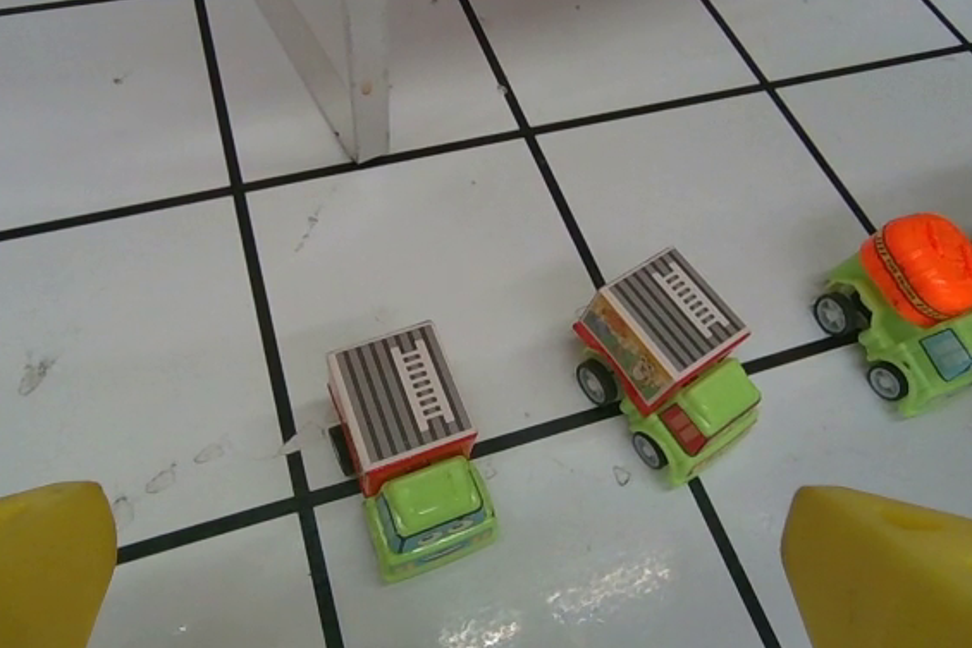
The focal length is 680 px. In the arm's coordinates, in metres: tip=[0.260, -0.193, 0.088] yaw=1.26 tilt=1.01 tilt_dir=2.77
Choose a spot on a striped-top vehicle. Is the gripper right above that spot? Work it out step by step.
Striped-top vehicle: pixel (658, 330)
Where the gripper would land: (413, 585)
Offset right in the picture ≈ 0.056 m
Offset up in the picture ≈ 0.053 m
Picture right, in the arm's axes = (cos(yaw), sin(yaw)) = (cos(1.26), sin(1.26)) = (0.306, 0.952)
Picture up, in the arm's axes = (-sin(yaw), cos(yaw)) = (-0.952, 0.306)
Move = offset right × picture right + offset up × picture up = 0.056 × (0.306, 0.952) + 0.053 × (-0.952, 0.306) = (-0.033, 0.070) m
Target = tip + move = (0.260, -0.193) + (-0.033, 0.070) = (0.227, -0.123) m
Length of the move = √((-0.033)² + 0.070²) = 0.077 m
Lined up (within 0.02 m)? 0.077 ≥ 0.02, so no
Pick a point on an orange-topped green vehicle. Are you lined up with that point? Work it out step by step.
Orange-topped green vehicle: pixel (914, 291)
Where the gripper would land: (413, 585)
Offset right in the picture ≈ 0.131 m
Offset up in the picture ≈ 0.070 m
Picture right, in the arm's axes = (cos(yaw), sin(yaw)) = (cos(1.26), sin(1.26)) = (0.306, 0.952)
Picture up, in the arm's axes = (-sin(yaw), cos(yaw)) = (-0.952, 0.306)
Move = offset right × picture right + offset up × picture up = 0.131 × (0.306, 0.952) + 0.070 × (-0.952, 0.306) = (-0.027, 0.146) m
Target = tip + move = (0.260, -0.193) + (-0.027, 0.146) = (0.233, -0.047) m
Length of the move = √((-0.027)² + 0.146²) = 0.148 m
Lined up (within 0.02 m)? 0.148 ≥ 0.02, so no
